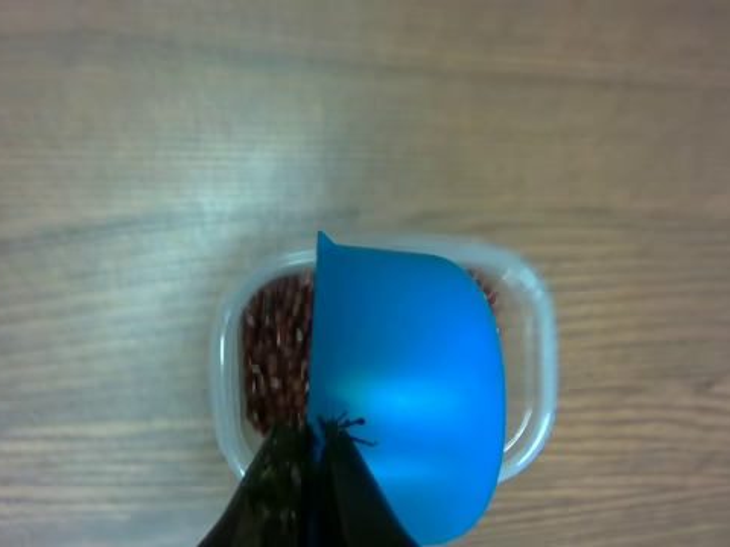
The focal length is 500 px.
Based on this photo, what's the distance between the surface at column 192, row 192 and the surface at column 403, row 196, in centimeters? 12.5 centimeters
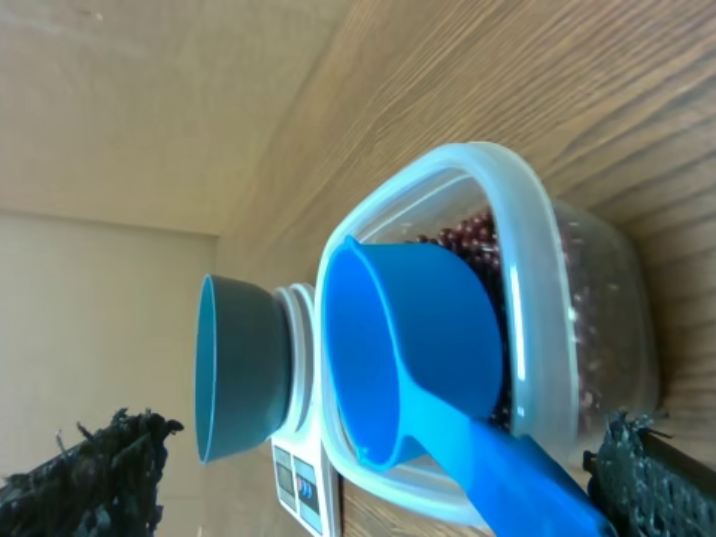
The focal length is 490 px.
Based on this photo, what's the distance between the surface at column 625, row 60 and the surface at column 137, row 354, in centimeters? 117.6 centimeters
